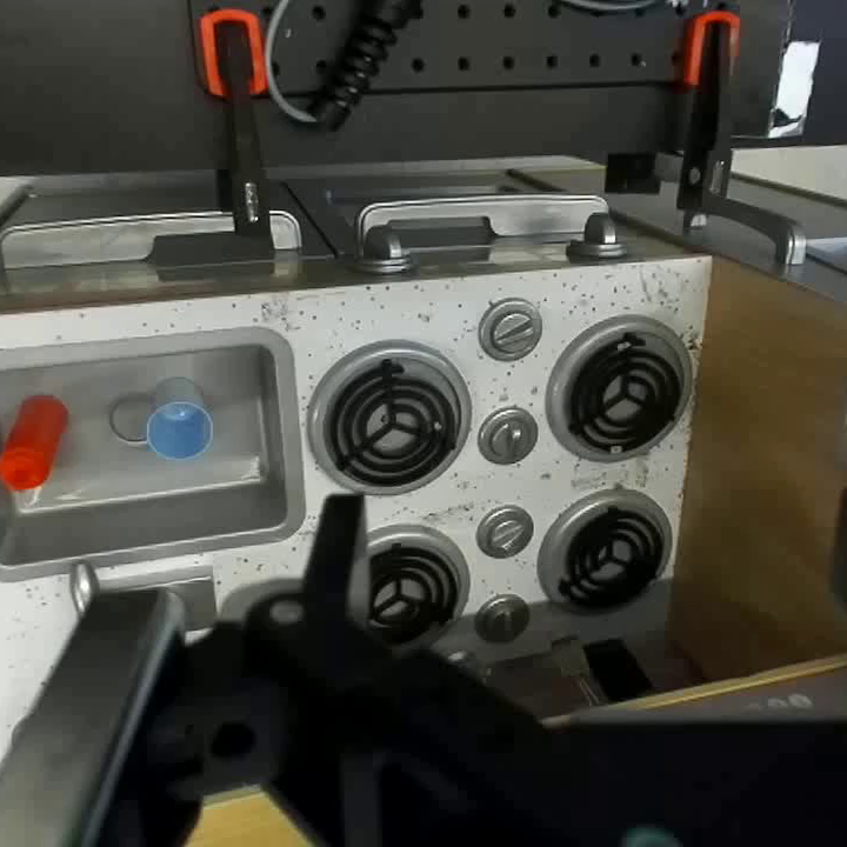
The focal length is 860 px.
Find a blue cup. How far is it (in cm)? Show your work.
Pixel: (178, 427)
Opposite edges: (147, 418), (211, 418)
Apparent size = 211 - 147 = 64 px
Physical size ≈ 4.5 cm
Distance = focal length · physical size / apparent size = 860 · 4.5 / 64 = 60.5 cm
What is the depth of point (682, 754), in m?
0.090
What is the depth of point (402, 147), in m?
0.472
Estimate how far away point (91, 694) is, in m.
0.096
